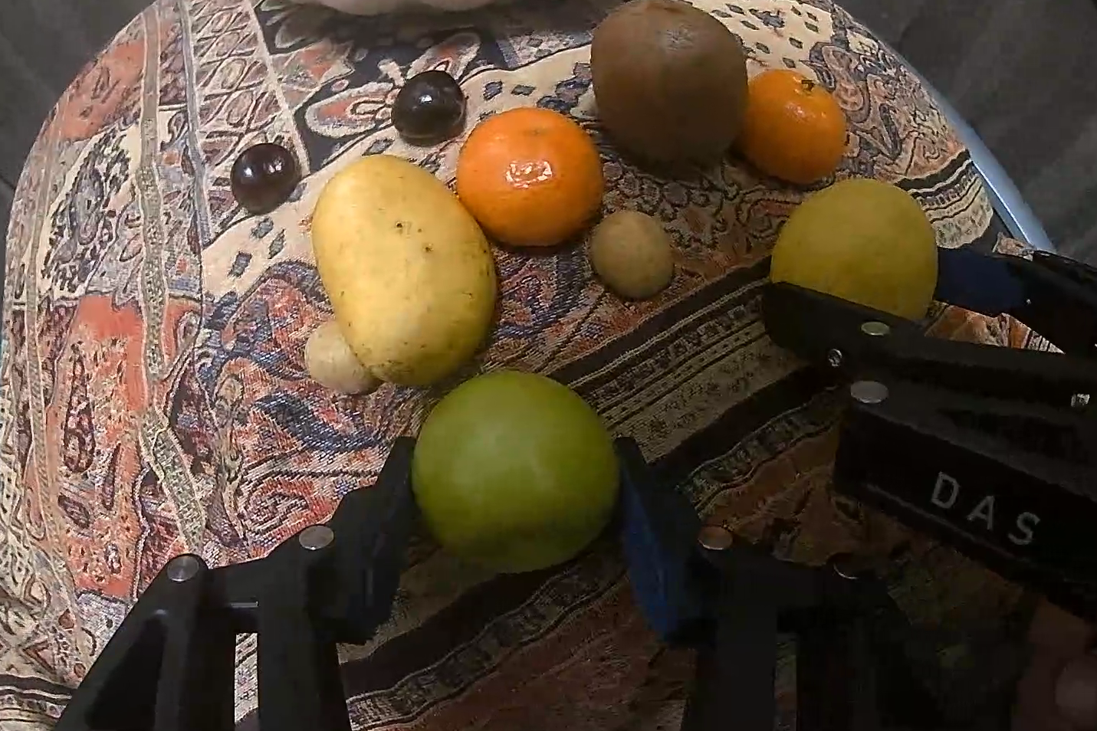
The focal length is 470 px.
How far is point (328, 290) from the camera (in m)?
0.120
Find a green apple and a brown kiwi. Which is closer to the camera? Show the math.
Green apple: at (513, 460), depth ≈ 9.1 cm
Brown kiwi: at (671, 87), depth ≈ 12.3 cm
Comparison: 9.1 < 12.3
Answer: green apple
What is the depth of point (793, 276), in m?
0.119
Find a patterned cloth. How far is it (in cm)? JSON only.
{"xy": [164, 419], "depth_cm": 13.5}
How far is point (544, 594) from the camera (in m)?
0.114
